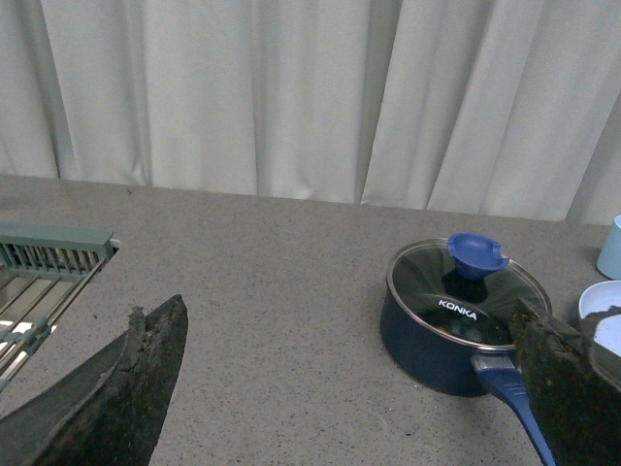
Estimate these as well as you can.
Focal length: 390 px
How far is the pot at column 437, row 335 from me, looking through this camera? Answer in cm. 36 cm
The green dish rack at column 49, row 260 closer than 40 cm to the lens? no
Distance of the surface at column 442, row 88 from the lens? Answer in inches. 24 in
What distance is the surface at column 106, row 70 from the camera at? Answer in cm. 63 cm
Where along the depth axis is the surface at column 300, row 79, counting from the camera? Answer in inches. 24 in
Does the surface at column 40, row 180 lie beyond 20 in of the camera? yes
